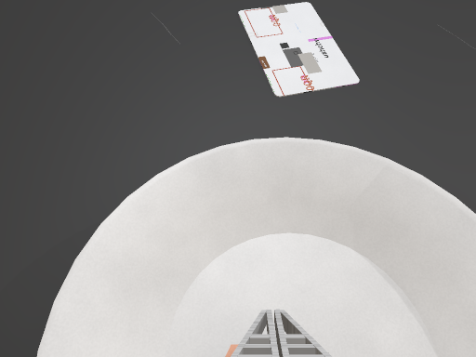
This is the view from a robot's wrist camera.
The end effector points straight at the plate at (296,253) after shifting 0.5 in to the right and 0.3 in up.
The end effector points straight at the card at (296,49) after shifting 1.0 in to the right and 4.1 in up.
The end effector points straight at point (99,19) after shifting 4.2 in to the left and 4.9 in up.
The end effector points straight at point (109,159) after shifting 3.1 in to the left and 1.7 in up.
